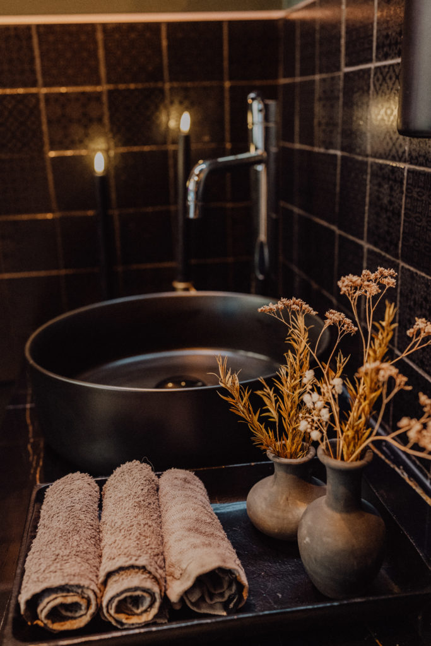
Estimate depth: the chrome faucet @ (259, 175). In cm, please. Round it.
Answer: 128 centimetres.
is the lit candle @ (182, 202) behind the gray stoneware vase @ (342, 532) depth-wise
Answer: yes
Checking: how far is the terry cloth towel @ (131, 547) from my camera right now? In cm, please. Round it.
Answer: Roughly 79 centimetres.
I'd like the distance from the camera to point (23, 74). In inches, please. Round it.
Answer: 56 inches.
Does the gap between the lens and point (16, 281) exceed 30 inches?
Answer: yes
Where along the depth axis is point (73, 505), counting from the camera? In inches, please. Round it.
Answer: I'd estimate 33 inches.
